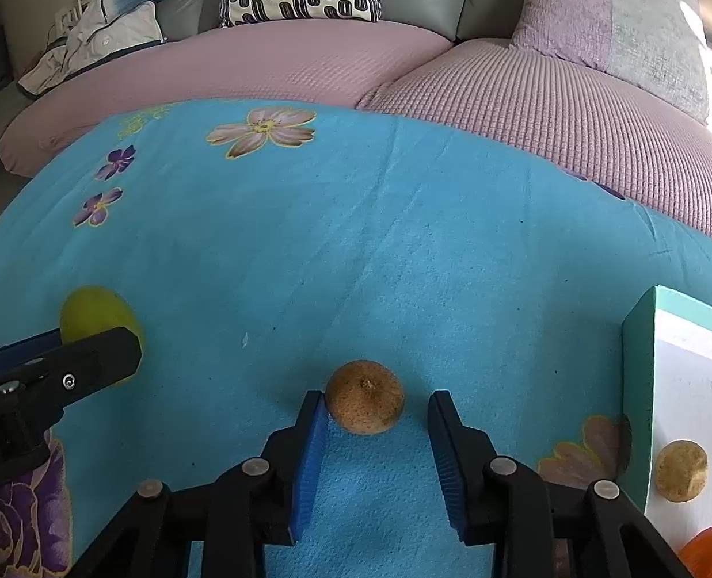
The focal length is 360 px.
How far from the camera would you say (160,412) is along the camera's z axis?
0.397ft

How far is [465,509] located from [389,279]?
0.355 ft

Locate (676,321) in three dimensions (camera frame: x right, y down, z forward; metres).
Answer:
(0.150, 0.012, 0.114)

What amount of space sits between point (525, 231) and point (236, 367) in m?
0.156

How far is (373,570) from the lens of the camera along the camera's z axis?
0.086 meters

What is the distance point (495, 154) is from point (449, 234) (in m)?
0.089

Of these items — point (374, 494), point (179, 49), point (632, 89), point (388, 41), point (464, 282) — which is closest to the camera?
point (374, 494)

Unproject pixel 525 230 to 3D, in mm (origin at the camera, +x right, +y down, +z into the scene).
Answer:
(90, -32, 171)

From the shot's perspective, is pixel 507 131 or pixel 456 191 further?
pixel 507 131

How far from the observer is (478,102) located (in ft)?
0.948

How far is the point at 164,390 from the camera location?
0.417 feet

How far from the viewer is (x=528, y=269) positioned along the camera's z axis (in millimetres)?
156

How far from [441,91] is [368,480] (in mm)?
341

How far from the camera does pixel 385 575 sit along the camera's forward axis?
0.084 m

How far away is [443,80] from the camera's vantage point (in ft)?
1.057

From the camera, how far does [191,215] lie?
19.0cm

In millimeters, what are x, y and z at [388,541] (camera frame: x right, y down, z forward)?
(9, 81, 92)

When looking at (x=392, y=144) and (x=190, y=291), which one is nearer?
(x=190, y=291)

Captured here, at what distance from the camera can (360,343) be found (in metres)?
0.138

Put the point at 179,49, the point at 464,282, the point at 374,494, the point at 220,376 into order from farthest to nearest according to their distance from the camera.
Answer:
the point at 179,49, the point at 464,282, the point at 220,376, the point at 374,494

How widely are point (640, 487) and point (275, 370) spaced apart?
0.459 feet

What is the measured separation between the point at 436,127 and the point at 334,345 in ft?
0.603
